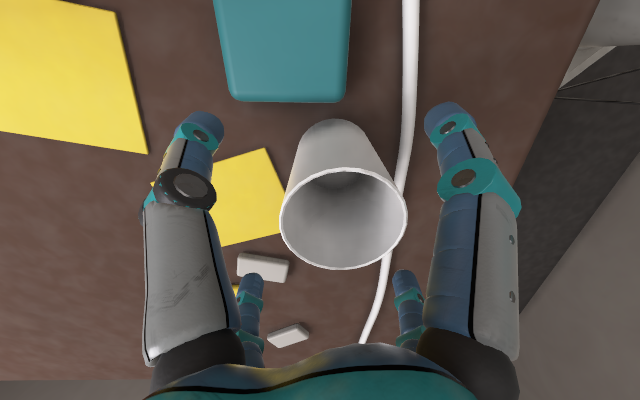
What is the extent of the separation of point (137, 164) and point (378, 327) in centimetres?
56.0

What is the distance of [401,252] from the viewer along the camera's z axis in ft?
1.30

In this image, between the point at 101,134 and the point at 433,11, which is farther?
the point at 101,134

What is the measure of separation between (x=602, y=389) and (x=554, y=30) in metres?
2.04

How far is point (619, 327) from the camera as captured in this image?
3.768 ft

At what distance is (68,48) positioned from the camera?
0.24 metres

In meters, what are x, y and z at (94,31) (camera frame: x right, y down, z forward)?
(-0.230, -0.172, 0.229)

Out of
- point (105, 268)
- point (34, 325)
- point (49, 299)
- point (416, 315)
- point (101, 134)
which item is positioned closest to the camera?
point (416, 315)

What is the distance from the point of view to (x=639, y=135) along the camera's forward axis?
1018mm

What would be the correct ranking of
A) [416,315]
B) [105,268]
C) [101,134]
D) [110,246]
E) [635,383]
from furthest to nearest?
[635,383]
[105,268]
[110,246]
[101,134]
[416,315]

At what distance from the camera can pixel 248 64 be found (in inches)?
8.25

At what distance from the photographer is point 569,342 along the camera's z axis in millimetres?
1390

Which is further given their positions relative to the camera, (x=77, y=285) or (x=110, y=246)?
(x=77, y=285)

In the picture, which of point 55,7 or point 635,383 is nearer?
point 55,7

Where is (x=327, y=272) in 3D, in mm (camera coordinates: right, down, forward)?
(14, 137, 424)

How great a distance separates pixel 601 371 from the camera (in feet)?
4.04

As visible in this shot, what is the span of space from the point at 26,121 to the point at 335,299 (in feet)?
1.75

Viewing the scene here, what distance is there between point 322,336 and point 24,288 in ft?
2.06

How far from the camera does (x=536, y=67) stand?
248 mm

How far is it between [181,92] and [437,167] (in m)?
0.34

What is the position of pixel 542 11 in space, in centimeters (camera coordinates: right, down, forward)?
(22.1, -18.7, 22.3)

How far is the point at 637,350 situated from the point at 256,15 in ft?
6.63

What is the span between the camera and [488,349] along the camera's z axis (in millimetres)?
38
